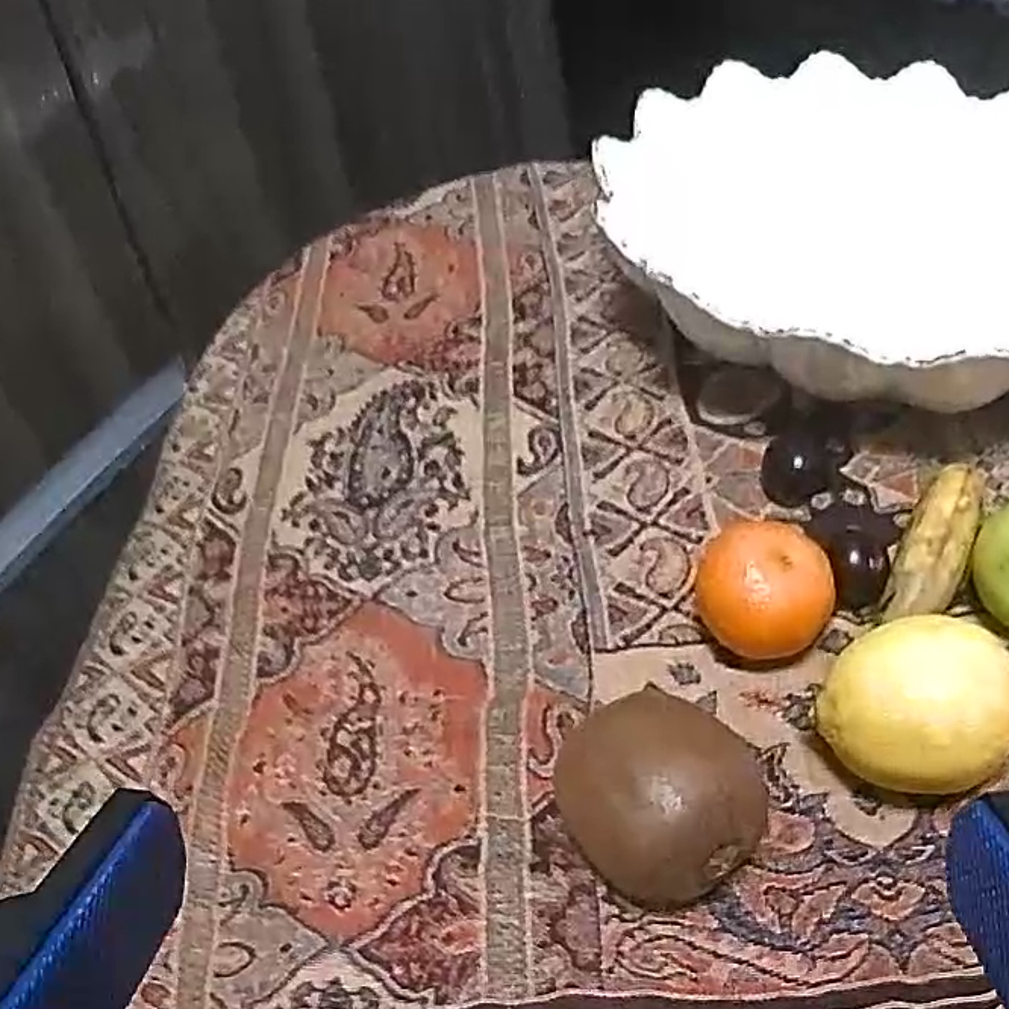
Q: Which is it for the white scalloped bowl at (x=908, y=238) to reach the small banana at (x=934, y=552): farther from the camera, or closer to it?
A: Closer
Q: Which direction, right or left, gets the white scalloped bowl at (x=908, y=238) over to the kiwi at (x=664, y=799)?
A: Left
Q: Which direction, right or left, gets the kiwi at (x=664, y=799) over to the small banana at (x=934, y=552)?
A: Right
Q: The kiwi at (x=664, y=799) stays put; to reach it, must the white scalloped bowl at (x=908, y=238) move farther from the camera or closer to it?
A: Closer
